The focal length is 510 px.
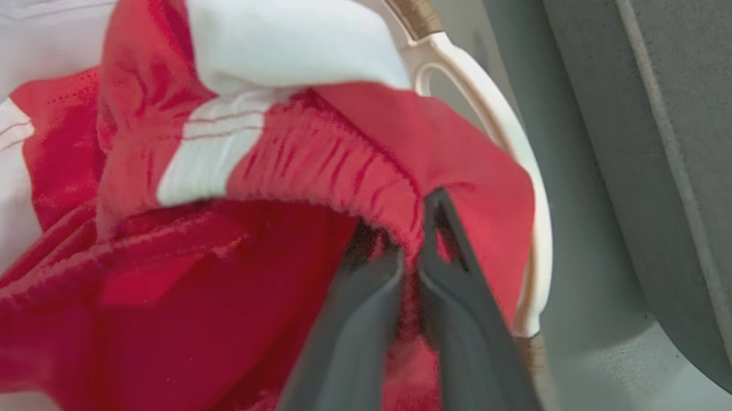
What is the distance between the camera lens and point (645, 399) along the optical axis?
45.0 cm

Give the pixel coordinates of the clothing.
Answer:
(148,312)

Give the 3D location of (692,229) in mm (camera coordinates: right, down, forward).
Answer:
(205, 16, 304)

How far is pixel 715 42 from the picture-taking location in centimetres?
24.9

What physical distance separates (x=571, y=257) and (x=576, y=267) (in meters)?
0.011

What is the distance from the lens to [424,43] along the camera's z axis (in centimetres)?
17.7

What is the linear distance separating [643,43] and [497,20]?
13.5 cm

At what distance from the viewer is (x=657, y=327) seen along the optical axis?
459 millimetres

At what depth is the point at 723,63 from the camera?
0.250 meters

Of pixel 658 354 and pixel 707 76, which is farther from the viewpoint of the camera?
pixel 658 354

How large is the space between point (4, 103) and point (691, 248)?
36.8cm

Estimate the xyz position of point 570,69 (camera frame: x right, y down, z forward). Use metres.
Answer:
(0.150, -0.099, 0.353)

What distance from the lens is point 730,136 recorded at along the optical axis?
0.262m

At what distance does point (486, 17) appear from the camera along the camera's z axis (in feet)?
1.273

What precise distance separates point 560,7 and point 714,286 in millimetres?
209

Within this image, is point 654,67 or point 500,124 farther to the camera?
point 654,67

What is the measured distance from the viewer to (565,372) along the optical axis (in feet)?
1.343
